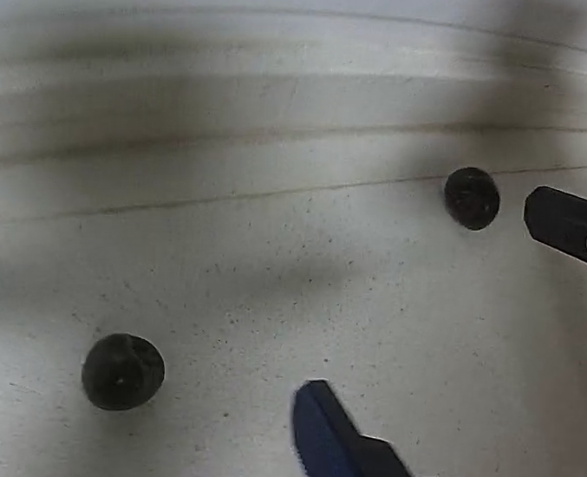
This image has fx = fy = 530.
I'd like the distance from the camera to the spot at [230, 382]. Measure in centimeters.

19.1

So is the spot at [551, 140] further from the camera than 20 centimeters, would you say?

yes

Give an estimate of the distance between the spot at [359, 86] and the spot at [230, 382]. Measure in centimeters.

13.6

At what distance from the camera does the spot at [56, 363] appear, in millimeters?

170

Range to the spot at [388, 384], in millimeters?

215

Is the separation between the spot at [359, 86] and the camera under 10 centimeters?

no

